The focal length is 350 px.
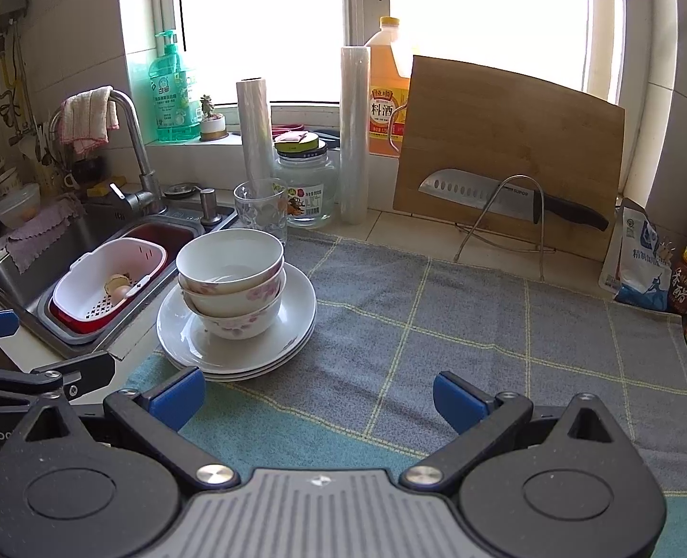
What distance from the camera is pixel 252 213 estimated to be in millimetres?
488

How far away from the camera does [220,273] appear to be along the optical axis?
0.373 m

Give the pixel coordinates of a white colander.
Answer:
(104, 277)

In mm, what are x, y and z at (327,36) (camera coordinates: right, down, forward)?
(-25, -518, 628)

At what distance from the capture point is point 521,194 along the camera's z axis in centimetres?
46.3

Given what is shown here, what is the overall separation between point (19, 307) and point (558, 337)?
0.872m

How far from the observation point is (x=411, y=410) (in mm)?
325

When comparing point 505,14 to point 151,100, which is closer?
point 505,14

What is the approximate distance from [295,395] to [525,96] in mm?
518

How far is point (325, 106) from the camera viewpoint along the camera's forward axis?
2.263 feet

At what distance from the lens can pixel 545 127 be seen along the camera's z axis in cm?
43.5

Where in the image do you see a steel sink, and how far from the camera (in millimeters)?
(46, 254), 722 millimeters

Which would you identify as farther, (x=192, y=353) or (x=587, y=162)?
(x=587, y=162)

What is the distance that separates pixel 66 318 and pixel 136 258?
0.197 meters

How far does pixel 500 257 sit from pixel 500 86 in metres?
0.273

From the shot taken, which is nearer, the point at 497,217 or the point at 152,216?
the point at 497,217

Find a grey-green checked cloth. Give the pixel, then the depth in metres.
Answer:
(428, 315), 0.436 metres

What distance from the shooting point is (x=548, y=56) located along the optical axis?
511 millimetres

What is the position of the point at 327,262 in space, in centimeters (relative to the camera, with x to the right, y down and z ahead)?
(-2.3, -2.5, 52.2)

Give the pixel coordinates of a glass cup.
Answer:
[261, 208]

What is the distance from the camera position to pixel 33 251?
68.3 centimetres
